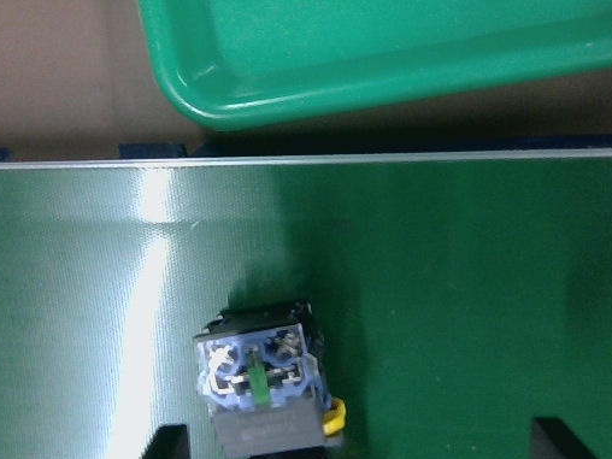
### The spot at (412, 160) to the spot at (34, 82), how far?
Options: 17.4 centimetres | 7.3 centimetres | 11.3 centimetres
17.4 centimetres

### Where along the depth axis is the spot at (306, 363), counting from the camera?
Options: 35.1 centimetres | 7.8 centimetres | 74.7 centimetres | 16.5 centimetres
16.5 centimetres

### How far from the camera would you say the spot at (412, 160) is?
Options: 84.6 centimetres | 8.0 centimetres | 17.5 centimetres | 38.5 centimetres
17.5 centimetres

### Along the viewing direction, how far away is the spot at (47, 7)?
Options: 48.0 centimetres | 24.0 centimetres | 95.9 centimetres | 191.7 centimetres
24.0 centimetres

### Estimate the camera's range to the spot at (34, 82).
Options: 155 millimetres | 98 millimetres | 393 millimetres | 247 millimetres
247 millimetres

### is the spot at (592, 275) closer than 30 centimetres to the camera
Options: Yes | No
Yes

